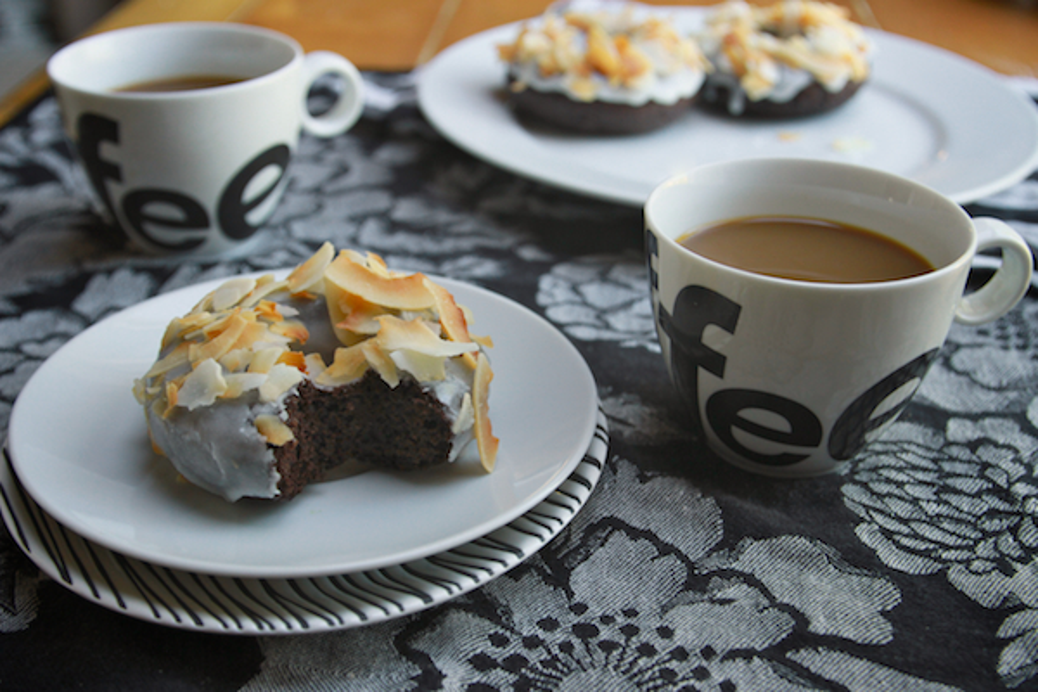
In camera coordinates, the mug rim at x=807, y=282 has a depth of twenty-nine centimetres.
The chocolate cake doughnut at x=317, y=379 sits thirty centimetres from the camera.
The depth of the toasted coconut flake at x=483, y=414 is thirty centimetres.
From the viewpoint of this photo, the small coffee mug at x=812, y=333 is twenty-nine centimetres away.
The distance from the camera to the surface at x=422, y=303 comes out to thirty-one centimetres.
